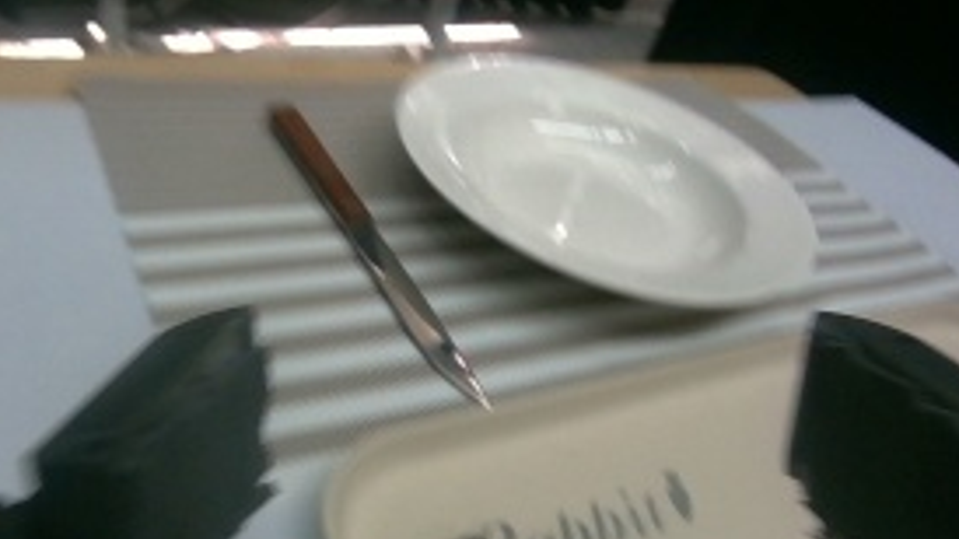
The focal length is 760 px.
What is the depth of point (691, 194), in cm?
41.5
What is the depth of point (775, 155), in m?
0.522
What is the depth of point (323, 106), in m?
0.415
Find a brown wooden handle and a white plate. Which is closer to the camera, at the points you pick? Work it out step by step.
Brown wooden handle: at (295, 134), depth ≈ 36.7 cm
White plate: at (589, 169), depth ≈ 42.0 cm
Compare the depths: 36.7 < 42.0
Answer: brown wooden handle
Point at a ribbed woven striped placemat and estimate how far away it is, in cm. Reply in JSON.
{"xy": [232, 239], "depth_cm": 31.2}
